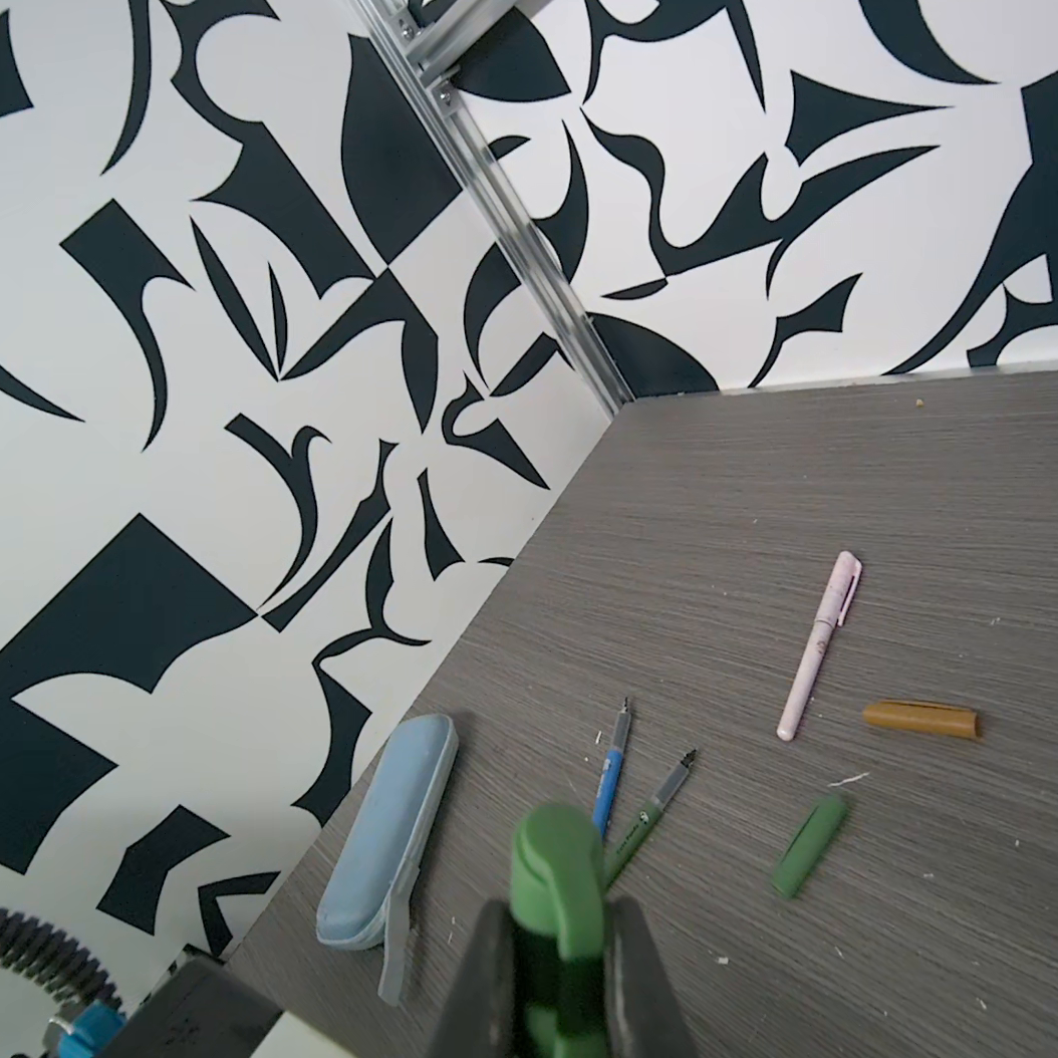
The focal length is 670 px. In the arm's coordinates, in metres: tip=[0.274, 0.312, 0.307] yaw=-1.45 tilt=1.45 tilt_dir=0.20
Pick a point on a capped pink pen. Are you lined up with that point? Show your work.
Capped pink pen: at (819, 646)
Spot straight below the gripper: (549, 932)
Error right in the picture ≈ 0.029 m
Error up in the picture ≈ 0.280 m
Picture right, in the arm's axes = (cos(yaw), sin(yaw)) = (cos(-1.45), sin(-1.45)) = (0.121, -0.993)
Picture up, in the arm's axes = (-sin(yaw), cos(yaw)) = (0.993, 0.121)
Move = error right · picture right + error up · picture up = 0.029 · (0.121, -0.993) + 0.280 · (0.993, 0.121) = (0.282, 0.005) m
Target = tip + move = (0.274, 0.312) + (0.282, 0.005) = (0.556, 0.317) m
Distance to move = √(0.282² + 0.005²) = 0.282 m
Lined up (within 0.02 m)? 0.282 ≥ 0.02, so no
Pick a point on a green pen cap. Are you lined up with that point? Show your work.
Green pen cap: at (556, 859)
Spot straight below the gripper: (549, 932)
Error right in the picture ≈ 0.010 m
Error up in the picture ≈ 0.000 m
Picture right, in the arm's axes = (cos(yaw), sin(yaw)) = (cos(-1.45), sin(-1.45)) = (0.121, -0.993)
Picture up, in the arm's axes = (-sin(yaw), cos(yaw)) = (0.993, 0.121)
Move = error right · picture right + error up · picture up = 0.010 · (0.121, -0.993) + 0.000 · (0.993, 0.121) = (0.001, -0.010) m
Target = tip + move = (0.274, 0.312) + (0.001, -0.010) = (0.275, 0.302) m
Distance to move = √(0.001² + (-0.010)²) = 0.010 m
Lined up (within 0.02 m)? 0.010 < 0.02, so yes
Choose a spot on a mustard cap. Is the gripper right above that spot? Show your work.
Mustard cap: at (919, 720)
Spot straight below the gripper: (549, 932)
Error right in the picture ≈ 0.062 m
Error up in the picture ≈ 0.206 m
Picture right, in the arm's axes = (cos(yaw), sin(yaw)) = (cos(-1.45), sin(-1.45)) = (0.121, -0.993)
Picture up, in the arm's axes = (-sin(yaw), cos(yaw)) = (0.993, 0.121)
Move = error right · picture right + error up · picture up = 0.062 · (0.121, -0.993) + 0.206 · (0.993, 0.121) = (0.212, -0.037) m
Target = tip + move = (0.274, 0.312) + (0.212, -0.037) = (0.486, 0.275) m
Distance to move = √(0.212² + (-0.037)²) = 0.215 m
Lined up (within 0.02 m)? 0.215 ≥ 0.02, so no
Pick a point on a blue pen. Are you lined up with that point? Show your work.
Blue pen: at (608, 771)
Spot straight below the gripper: (549, 932)
Error right in the picture ≈ -0.134 m (measured in the arm's xy plane; from this camera angle, the point appears right of the landing spot)
Error up in the picture ≈ 0.256 m
Picture right, in the arm's axes = (cos(yaw), sin(yaw)) = (cos(-1.45), sin(-1.45)) = (0.121, -0.993)
Picture up, in the arm's axes = (-sin(yaw), cos(yaw)) = (0.993, 0.121)
Move = error right · picture right + error up · picture up = -0.134 · (0.121, -0.993) + 0.256 · (0.993, 0.121) = (0.238, 0.164) m
Target = tip + move = (0.274, 0.312) + (0.238, 0.164) = (0.512, 0.476) m
Distance to move = √(0.238² + 0.164²) = 0.289 m
Lined up (within 0.02 m)? 0.289 ≥ 0.02, so no
